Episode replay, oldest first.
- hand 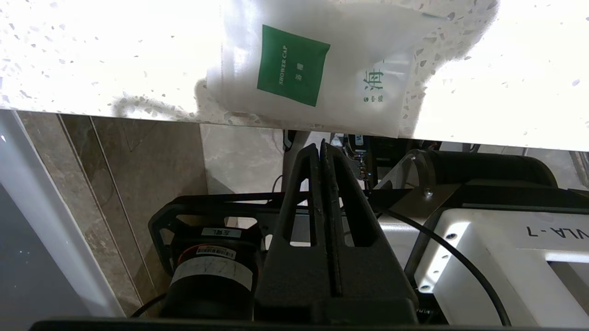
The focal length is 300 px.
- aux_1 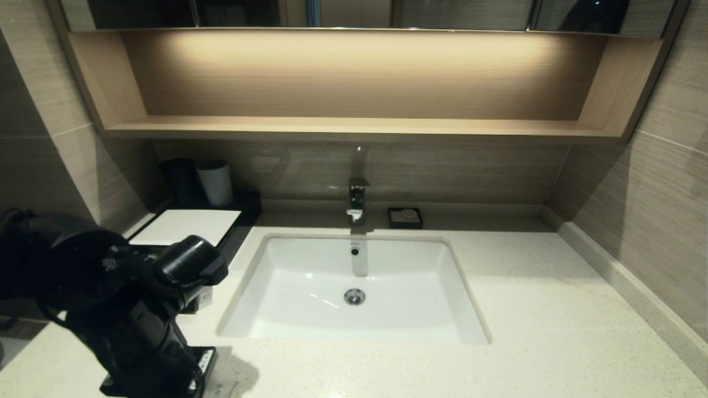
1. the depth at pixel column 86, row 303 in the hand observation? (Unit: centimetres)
Approximately 71.0 centimeters
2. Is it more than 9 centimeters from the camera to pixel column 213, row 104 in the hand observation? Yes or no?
Yes
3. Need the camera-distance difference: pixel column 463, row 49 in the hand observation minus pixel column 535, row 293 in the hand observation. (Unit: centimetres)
Approximately -10.9 centimeters
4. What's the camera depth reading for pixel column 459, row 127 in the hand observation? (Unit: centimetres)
Approximately 16.1 centimeters
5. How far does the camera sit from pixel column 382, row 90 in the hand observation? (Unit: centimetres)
Approximately 14.9 centimeters
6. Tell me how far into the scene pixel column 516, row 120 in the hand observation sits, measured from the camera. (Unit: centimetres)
Approximately 15.8 centimeters
